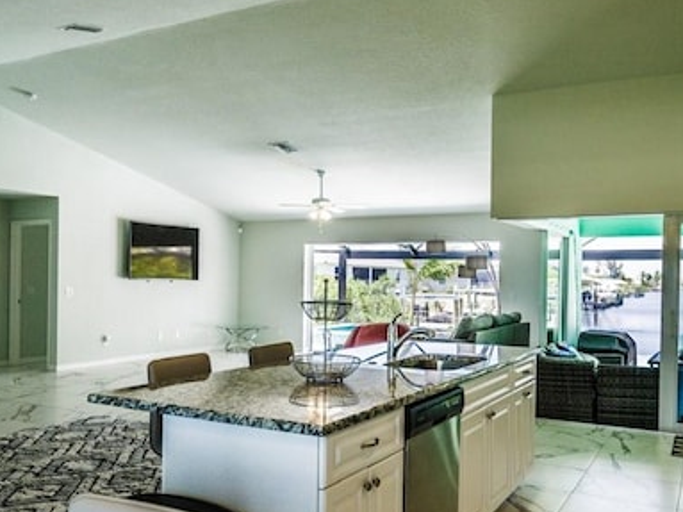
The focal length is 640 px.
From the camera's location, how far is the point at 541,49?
15.2ft

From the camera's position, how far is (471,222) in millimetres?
9568

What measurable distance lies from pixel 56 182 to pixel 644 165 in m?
6.61

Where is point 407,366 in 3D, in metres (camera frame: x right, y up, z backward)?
(0.32, -0.54, -3.10)

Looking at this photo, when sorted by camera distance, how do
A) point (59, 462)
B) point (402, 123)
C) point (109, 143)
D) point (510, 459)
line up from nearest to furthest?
1. point (510, 459)
2. point (59, 462)
3. point (402, 123)
4. point (109, 143)

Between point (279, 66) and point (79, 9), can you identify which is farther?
point (279, 66)

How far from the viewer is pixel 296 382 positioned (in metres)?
2.52

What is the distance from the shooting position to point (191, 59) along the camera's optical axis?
214 inches

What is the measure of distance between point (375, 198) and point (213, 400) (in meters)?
7.20

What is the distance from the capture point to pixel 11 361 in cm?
861

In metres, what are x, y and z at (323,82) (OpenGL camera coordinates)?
(-0.16, 1.51, -5.61)

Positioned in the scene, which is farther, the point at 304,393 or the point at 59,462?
the point at 59,462

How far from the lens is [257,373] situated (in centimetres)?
274

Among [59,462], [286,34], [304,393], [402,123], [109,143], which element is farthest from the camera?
[109,143]

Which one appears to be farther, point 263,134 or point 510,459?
point 263,134

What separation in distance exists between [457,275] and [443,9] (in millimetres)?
6090

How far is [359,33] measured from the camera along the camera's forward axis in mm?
4697

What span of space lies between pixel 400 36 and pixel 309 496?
12.1 feet

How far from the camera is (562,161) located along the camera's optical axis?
5.37m

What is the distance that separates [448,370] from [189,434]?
1.34 m

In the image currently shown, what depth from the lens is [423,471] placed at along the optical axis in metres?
2.34

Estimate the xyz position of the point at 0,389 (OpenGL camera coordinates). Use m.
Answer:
(-3.60, -1.41, -6.61)

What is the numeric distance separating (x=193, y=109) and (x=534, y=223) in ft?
11.9
